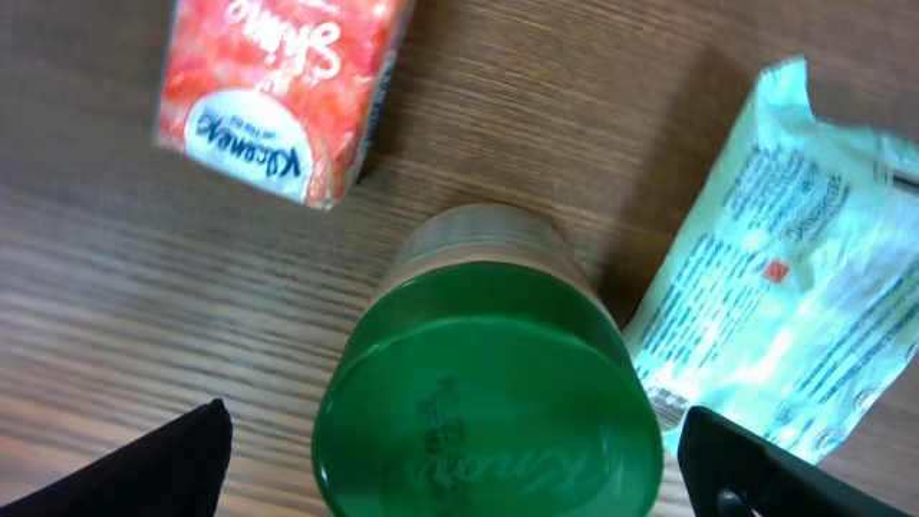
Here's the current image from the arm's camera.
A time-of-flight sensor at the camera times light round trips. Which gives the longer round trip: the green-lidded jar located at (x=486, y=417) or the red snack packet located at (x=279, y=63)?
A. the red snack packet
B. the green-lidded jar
A
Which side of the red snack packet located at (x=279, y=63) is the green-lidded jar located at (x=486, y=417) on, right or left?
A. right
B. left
A
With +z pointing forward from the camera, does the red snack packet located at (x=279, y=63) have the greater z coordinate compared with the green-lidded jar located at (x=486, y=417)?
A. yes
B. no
A
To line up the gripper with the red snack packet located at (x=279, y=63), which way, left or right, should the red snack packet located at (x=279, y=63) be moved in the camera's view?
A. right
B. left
A
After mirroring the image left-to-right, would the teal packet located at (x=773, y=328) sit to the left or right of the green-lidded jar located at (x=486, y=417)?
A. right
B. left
B
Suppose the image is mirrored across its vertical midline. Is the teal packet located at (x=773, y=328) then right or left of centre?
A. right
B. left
B
